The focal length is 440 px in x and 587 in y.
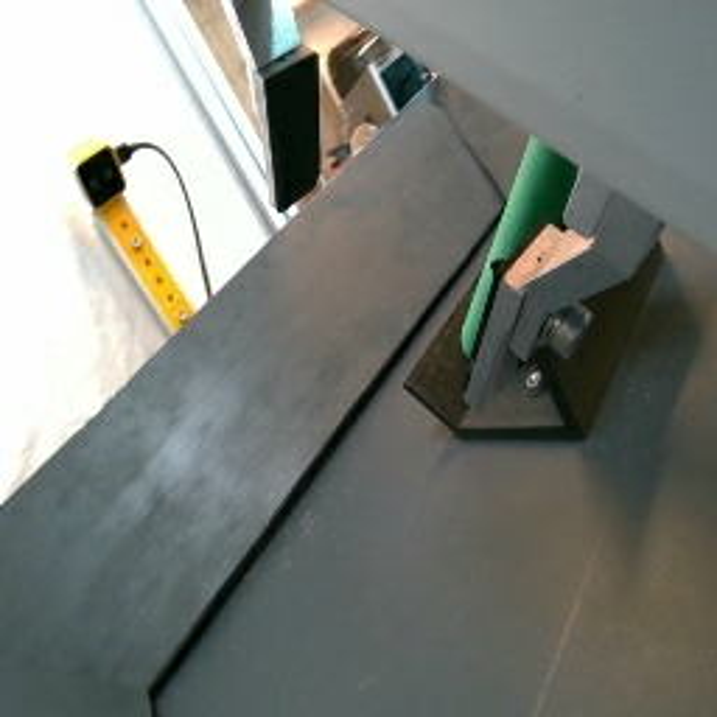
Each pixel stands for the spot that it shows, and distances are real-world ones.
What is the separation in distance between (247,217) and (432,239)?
26.0 centimetres

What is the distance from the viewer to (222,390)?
42.0 centimetres

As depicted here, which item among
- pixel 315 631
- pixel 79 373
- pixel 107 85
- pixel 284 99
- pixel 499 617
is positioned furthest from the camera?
pixel 107 85

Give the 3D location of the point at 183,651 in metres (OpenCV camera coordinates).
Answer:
(-0.125, 0.162, 0.325)

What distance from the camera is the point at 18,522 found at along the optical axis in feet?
1.20

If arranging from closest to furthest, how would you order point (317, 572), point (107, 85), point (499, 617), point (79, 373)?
point (499, 617)
point (317, 572)
point (79, 373)
point (107, 85)

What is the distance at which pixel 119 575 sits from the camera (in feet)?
1.12

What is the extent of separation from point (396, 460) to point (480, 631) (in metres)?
0.14

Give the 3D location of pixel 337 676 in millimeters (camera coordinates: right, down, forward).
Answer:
(-6, 110, 204)

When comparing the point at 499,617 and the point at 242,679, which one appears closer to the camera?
the point at 499,617

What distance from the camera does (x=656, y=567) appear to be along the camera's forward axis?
14.1cm

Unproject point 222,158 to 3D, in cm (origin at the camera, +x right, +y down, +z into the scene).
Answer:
(-17.2, -20.6, 59.0)

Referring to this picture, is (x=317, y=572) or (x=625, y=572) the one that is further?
(x=317, y=572)

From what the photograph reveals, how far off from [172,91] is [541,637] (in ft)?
2.01

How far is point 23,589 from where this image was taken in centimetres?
33.9

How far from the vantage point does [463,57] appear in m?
0.07

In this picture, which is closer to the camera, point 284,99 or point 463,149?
point 284,99

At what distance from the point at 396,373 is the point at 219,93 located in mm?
383

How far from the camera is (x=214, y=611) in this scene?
335mm

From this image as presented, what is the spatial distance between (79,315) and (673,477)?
21.76 inches

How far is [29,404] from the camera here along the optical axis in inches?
18.25

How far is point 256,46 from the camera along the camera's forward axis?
0.453 ft

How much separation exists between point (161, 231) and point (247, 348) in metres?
0.21
